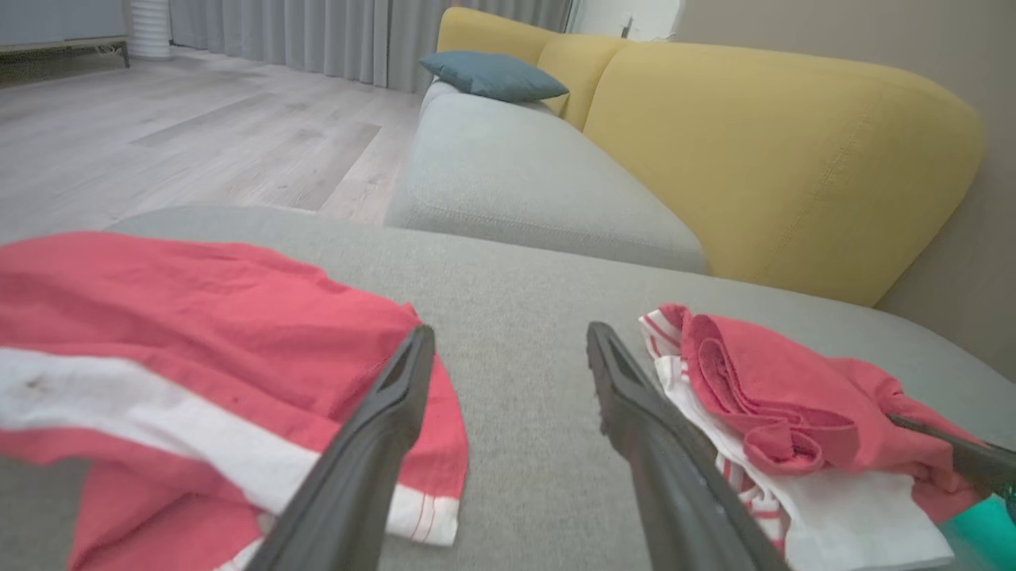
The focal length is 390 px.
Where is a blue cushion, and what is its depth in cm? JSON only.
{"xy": [495, 76], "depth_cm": 149.3}
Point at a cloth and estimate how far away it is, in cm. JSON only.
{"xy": [195, 355], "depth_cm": 16.7}
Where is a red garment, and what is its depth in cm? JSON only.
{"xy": [806, 401], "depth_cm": 21.0}
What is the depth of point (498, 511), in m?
0.18
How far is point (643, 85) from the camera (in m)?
1.11
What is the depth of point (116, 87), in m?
1.73
